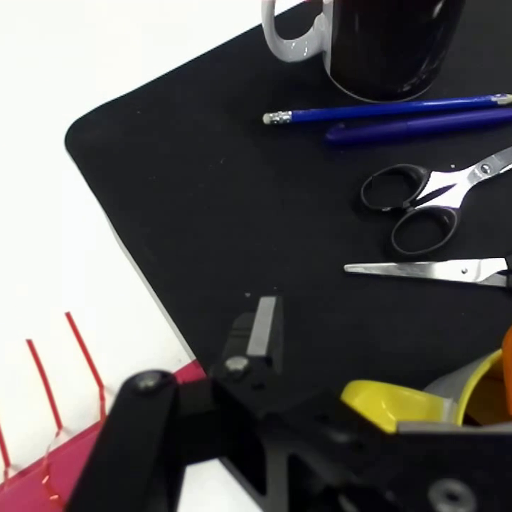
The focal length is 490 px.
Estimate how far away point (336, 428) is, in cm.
8.9
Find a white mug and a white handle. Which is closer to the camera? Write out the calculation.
White mug: at (382, 38), depth ≈ 28.2 cm
White handle: at (293, 50), depth ≈ 32.1 cm
Depths: 28.2 < 32.1
Answer: white mug
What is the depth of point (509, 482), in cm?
7.6
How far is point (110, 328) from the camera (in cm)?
27.7
